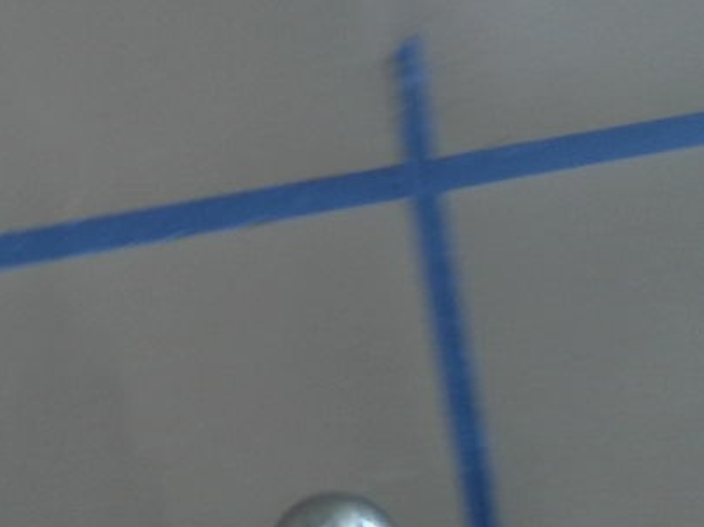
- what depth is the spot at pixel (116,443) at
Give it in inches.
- 8.4 in
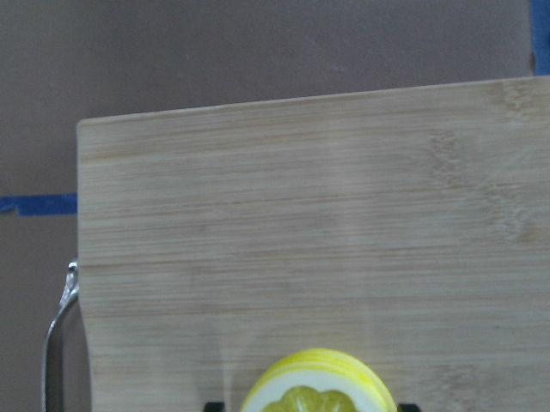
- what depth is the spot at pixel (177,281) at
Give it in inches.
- 6.8 in
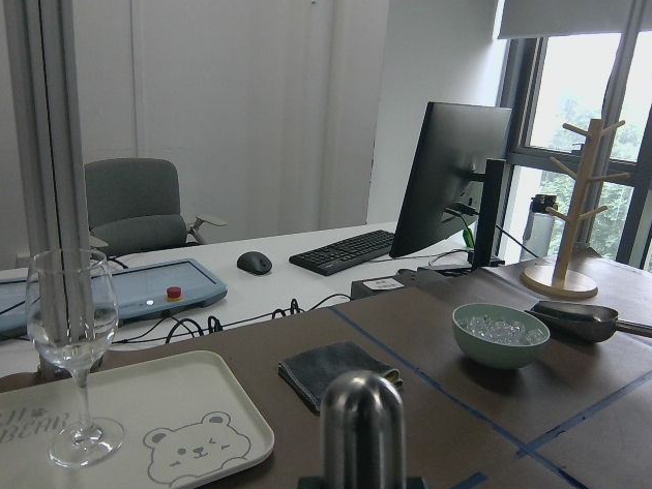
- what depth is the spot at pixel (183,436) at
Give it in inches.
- 20.0 in
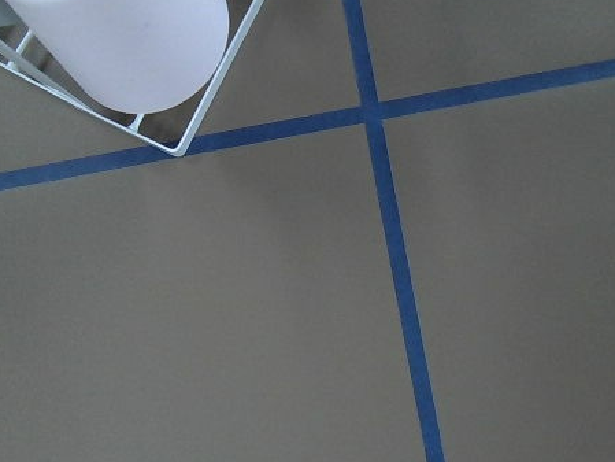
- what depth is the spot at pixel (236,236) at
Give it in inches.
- 14.3 in
